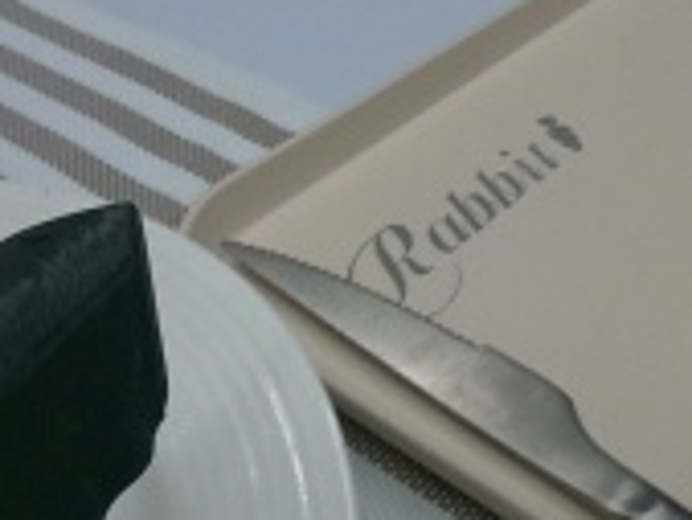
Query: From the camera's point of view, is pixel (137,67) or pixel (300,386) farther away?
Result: Pixel (137,67).
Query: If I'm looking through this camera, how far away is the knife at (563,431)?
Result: 185 mm.
